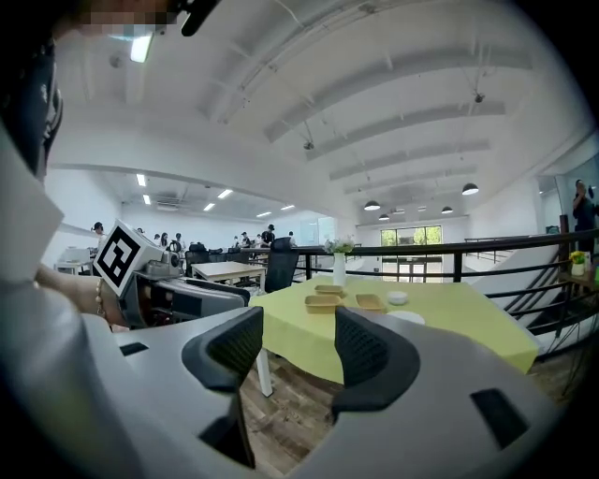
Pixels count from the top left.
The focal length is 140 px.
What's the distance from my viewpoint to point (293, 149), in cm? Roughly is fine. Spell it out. three hundred fifty centimetres
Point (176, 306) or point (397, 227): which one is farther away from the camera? point (397, 227)
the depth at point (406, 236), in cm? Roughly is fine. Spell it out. five hundred sixty-four centimetres
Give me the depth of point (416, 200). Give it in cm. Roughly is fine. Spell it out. four hundred ninety-seven centimetres
